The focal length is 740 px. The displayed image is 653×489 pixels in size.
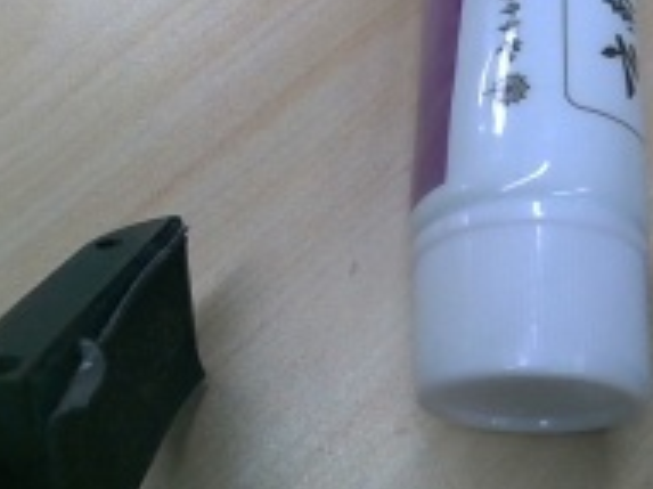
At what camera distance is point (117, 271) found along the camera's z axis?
78 mm

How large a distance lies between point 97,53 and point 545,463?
0.103 m

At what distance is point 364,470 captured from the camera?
10.0cm

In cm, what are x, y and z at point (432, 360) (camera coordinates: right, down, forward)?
(1.2, 1.3, 8.1)

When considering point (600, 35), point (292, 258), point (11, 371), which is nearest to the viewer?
point (11, 371)

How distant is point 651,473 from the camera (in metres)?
0.095

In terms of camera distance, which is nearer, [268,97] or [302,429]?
[302,429]

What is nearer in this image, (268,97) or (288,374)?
(288,374)

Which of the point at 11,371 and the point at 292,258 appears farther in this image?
the point at 292,258

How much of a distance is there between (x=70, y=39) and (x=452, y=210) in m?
0.088

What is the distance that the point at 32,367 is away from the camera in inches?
2.52

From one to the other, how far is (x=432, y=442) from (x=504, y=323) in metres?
0.030

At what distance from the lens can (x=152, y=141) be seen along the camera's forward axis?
0.418 feet

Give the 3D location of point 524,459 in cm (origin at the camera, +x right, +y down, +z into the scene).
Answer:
(2.7, 2.9, 9.8)

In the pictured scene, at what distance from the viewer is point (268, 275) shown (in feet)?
0.374

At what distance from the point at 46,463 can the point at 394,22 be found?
0.321ft

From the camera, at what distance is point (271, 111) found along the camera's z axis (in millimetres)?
128

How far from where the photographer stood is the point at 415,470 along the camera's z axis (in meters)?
0.099

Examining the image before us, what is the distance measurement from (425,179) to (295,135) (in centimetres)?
4.0

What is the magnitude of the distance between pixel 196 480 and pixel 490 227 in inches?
2.05

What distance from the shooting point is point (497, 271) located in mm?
80

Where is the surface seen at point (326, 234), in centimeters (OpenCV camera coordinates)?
(0.0, -0.2, 11.6)

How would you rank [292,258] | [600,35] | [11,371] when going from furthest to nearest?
1. [292,258]
2. [600,35]
3. [11,371]
